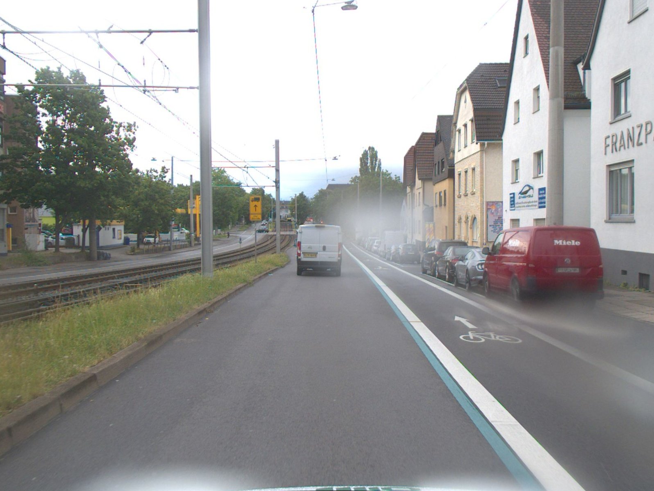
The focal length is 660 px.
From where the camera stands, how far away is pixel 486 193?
144ft

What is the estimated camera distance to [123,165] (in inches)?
2152

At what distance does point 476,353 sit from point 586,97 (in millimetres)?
21772

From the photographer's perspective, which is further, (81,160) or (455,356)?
(81,160)

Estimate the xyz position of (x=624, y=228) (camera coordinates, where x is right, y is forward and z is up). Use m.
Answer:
(9.73, 21.48, 0.54)

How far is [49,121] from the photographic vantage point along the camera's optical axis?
5669 cm

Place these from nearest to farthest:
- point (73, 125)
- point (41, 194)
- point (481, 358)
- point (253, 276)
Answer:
point (481, 358) < point (253, 276) < point (41, 194) < point (73, 125)

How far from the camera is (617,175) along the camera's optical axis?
23.5 m

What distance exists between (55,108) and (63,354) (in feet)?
158

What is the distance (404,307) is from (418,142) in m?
64.7

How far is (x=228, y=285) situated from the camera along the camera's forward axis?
18922 millimetres

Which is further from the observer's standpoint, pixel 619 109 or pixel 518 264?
pixel 619 109

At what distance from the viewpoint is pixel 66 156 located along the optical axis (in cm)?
5438

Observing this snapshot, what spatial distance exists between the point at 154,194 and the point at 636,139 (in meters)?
61.8

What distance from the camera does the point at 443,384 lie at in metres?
7.37

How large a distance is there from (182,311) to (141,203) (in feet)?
216

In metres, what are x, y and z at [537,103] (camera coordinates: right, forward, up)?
(10.00, 31.22, 6.41)

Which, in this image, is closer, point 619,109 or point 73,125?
point 619,109

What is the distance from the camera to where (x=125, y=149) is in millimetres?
60833

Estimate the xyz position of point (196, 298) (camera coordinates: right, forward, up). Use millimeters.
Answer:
(-2901, 14710, -1134)

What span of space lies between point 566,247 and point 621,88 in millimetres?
11469

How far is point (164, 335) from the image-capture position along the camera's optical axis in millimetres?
9839

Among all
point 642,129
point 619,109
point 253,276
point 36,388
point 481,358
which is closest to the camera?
point 36,388
